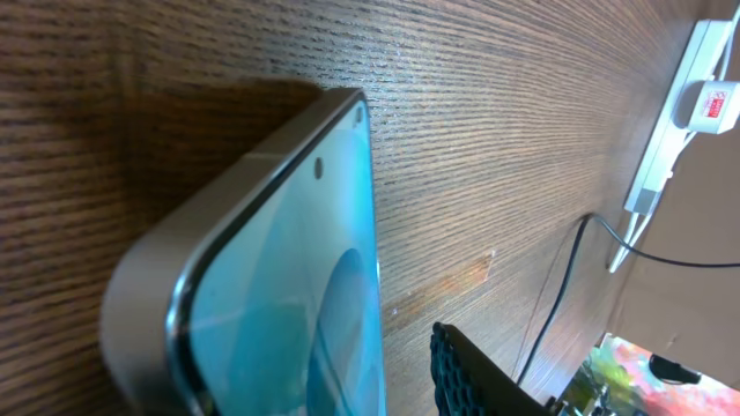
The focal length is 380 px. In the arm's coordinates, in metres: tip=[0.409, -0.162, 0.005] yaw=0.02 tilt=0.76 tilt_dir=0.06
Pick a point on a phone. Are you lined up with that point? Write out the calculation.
Phone: at (239, 316)
Where the gripper would land if lowered vertically: (350, 328)
Error right in the image ~ -0.031 m
Error up in the image ~ 0.028 m
Image right, in the arm's axes = (cos(yaw), sin(yaw)) = (cos(0.02), sin(0.02)) = (1.000, 0.020)
Image up, in the arm's axes = (-sin(yaw), cos(yaw)) = (-0.020, 1.000)
Move = error right * image right + error up * image up = -0.031 * (1.000, 0.020) + 0.028 * (-0.020, 1.000) = (-0.032, 0.027) m
New position = tip + move = (0.409, -0.162) + (-0.032, 0.027) = (0.377, -0.135) m
Distance to move = sqrt((-0.032)**2 + 0.027**2) = 0.042 m
Lined up (within 0.02 m)? 0.042 >= 0.02, so no
